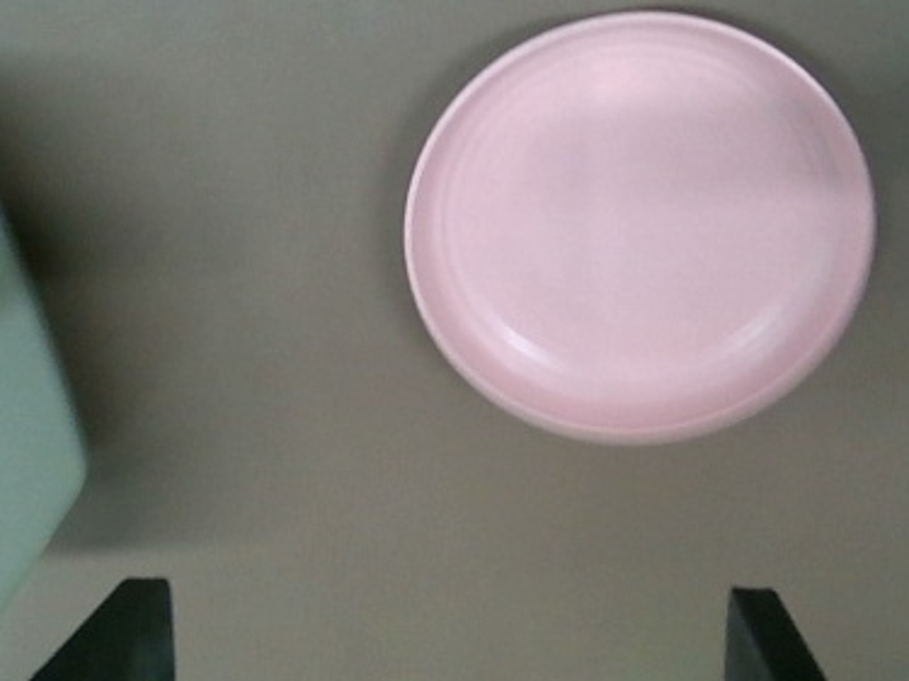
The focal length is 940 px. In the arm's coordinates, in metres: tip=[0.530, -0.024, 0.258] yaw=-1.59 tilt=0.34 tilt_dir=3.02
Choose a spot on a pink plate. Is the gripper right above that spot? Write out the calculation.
Pink plate: pixel (641, 209)
Where the gripper would land: (506, 169)
Gap right in the picture ≈ 0.059 m
Gap up in the picture ≈ -0.020 m
Picture right, in the arm's axes = (cos(yaw), sin(yaw)) = (cos(-1.59), sin(-1.59)) = (-0.019, -1.000)
Picture up, in the arm's axes = (-sin(yaw), cos(yaw)) = (1.000, -0.019)
Move = gap right × picture right + gap up × picture up = 0.059 × (-0.019, -1.000) + (-0.020) × (1.000, -0.019) = (-0.021, -0.059) m
New position = tip + move = (0.530, -0.024) + (-0.021, -0.059) = (0.509, -0.083) m
Distance to move = √((-0.021)² + (-0.059)²) = 0.063 m
Lined up (within 0.02 m)? 0.063 ≥ 0.02, so no
